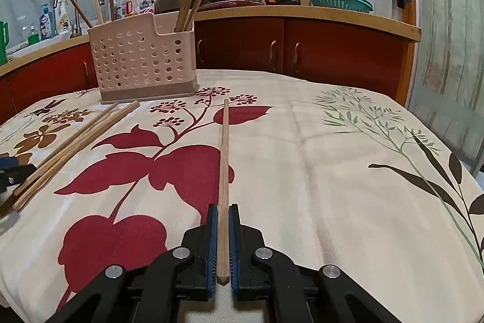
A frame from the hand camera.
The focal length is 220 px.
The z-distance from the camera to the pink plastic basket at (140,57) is 30 cm.
